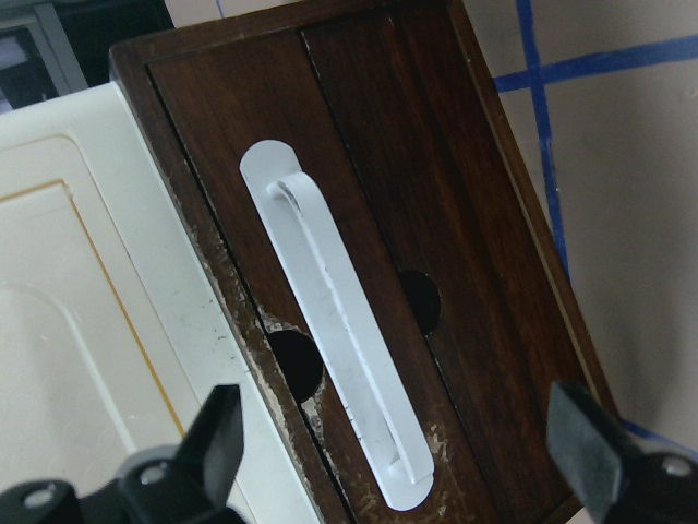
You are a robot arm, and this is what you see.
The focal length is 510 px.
distance from camera to point (578, 226) ... 31.2 cm.
point (543, 372) range from camera ... 32.1 cm.
range to point (310, 54) ... 27.1 cm.
